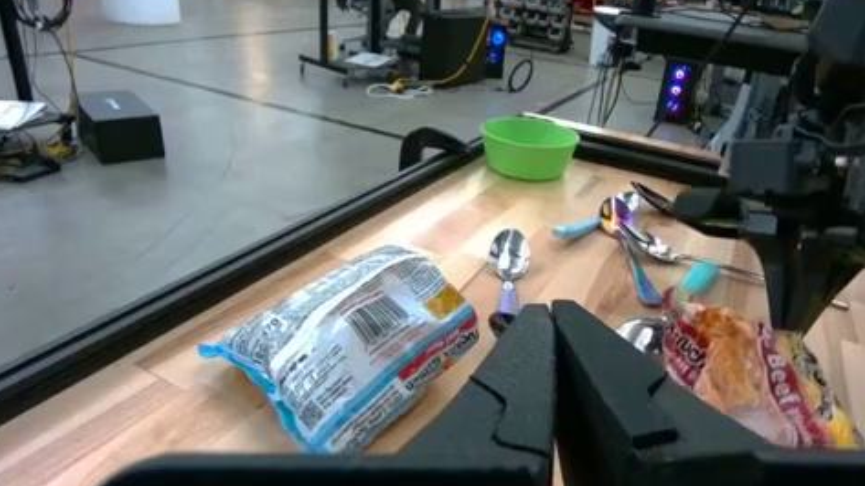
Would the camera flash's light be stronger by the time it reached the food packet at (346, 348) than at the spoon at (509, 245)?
yes
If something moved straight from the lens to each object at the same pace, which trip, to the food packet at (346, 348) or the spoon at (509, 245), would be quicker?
the food packet
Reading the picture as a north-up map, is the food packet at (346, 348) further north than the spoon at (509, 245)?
no
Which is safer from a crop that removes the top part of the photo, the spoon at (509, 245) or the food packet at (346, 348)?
the food packet
